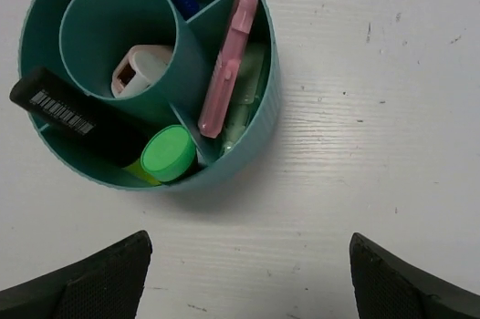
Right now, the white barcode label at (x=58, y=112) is 4.8 inches from the gripper tips.
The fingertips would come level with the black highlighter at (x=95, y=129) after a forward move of 3.0 inches.
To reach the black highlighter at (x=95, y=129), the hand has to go left.
